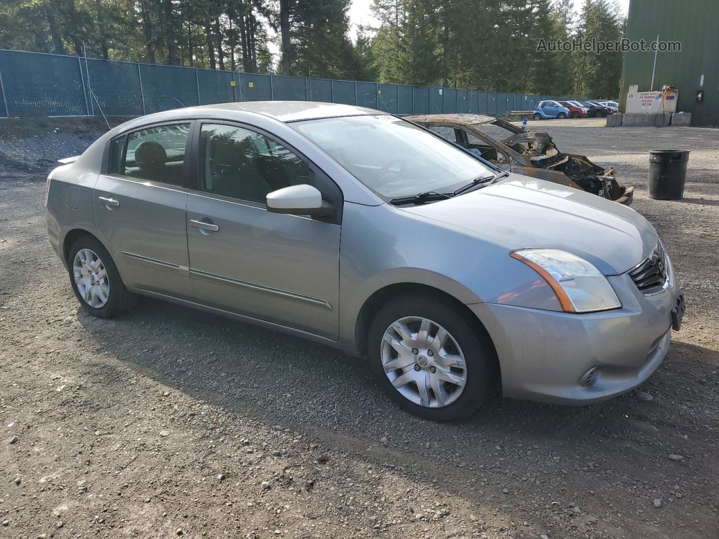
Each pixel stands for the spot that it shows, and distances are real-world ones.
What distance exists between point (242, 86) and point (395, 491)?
27.4 m

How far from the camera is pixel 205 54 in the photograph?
160 ft

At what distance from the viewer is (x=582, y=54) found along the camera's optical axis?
77625 millimetres

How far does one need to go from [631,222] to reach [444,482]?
1.94 m

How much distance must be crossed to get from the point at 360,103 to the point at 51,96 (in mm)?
19314

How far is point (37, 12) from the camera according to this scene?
3616cm

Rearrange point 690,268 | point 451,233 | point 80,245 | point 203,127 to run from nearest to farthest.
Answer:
point 451,233 < point 203,127 < point 80,245 < point 690,268

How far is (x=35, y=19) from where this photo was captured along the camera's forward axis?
36.9m

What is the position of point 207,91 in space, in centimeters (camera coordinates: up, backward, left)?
(801, -2575, 684)

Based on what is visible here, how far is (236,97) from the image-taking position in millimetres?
27359

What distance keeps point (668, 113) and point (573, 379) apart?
33362 millimetres

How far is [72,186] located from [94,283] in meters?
0.80

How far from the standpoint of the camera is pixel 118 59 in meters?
44.4

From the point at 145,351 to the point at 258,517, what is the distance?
2.05m

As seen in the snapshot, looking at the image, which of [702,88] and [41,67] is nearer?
[41,67]

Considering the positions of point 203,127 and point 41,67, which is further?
point 41,67

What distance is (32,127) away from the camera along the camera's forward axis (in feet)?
59.5

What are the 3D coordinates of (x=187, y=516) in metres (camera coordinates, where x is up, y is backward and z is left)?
(-1.08, -2.51, 0.75)

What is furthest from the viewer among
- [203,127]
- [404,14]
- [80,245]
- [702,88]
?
[404,14]

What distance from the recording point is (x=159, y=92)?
23656 millimetres

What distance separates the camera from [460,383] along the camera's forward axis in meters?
2.97

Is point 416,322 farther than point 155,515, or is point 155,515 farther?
point 416,322

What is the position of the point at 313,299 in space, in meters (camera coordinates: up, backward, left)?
(-0.18, -3.38, 0.27)
